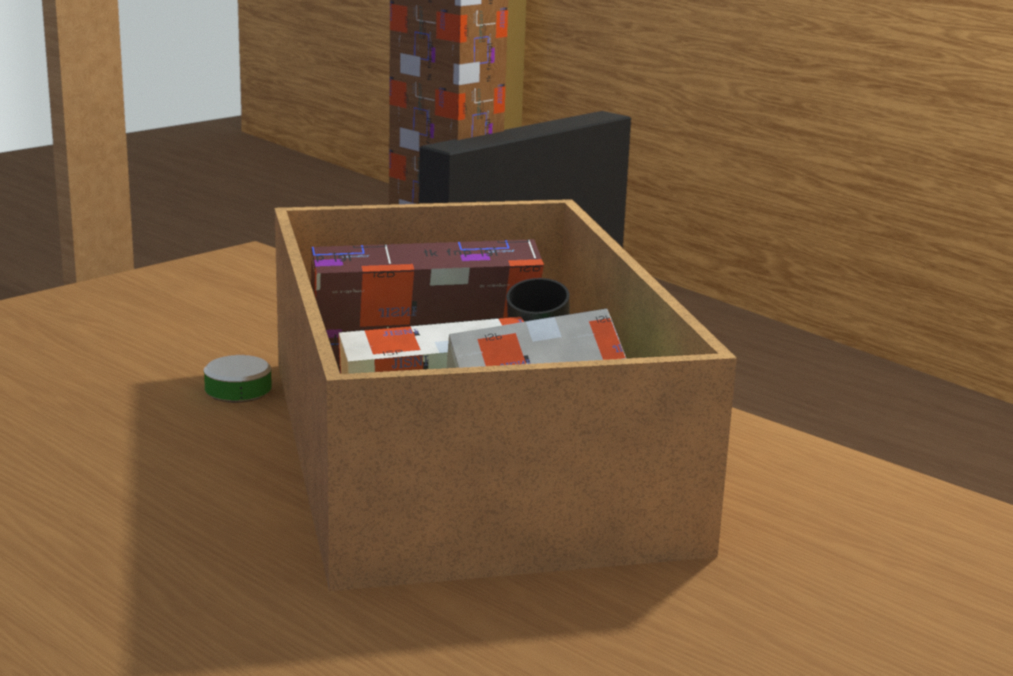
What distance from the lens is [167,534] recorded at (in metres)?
1.484

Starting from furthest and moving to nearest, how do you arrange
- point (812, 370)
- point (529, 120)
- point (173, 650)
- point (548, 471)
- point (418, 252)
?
point (529, 120)
point (812, 370)
point (418, 252)
point (548, 471)
point (173, 650)

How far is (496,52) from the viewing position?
2984mm

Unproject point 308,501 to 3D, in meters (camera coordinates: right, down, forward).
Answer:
(-0.216, 0.178, 1.565)

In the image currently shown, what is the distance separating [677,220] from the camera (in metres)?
4.698

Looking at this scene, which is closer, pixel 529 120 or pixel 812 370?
pixel 812 370

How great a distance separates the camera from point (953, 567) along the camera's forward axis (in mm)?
1473

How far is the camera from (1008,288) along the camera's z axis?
12.533 feet

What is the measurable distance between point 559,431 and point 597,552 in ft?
0.475

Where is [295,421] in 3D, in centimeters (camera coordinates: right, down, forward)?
(-24.9, 9.9, 169.3)

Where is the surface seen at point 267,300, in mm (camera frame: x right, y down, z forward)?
(-365, -57, 2187)

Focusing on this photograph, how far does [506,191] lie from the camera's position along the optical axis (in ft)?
9.871

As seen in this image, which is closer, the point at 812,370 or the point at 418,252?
the point at 418,252

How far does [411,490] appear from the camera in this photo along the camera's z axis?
137.1cm

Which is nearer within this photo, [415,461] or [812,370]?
[415,461]

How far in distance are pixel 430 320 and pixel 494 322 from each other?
0.190 meters

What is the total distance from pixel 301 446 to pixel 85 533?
0.852 ft

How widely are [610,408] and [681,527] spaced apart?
16.1 cm

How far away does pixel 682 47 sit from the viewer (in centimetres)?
452.8

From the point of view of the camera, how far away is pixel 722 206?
14.881ft

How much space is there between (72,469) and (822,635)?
0.843m

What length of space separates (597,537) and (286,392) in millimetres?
538

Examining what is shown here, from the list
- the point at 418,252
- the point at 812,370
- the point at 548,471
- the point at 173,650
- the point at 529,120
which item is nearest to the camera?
the point at 173,650
